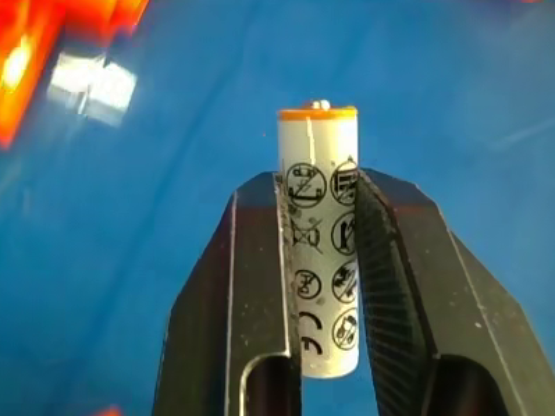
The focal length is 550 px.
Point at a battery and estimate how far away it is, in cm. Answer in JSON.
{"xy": [316, 228], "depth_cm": 9.6}
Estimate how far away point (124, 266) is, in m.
0.121
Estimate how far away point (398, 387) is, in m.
0.068
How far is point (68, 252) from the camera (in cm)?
12.0
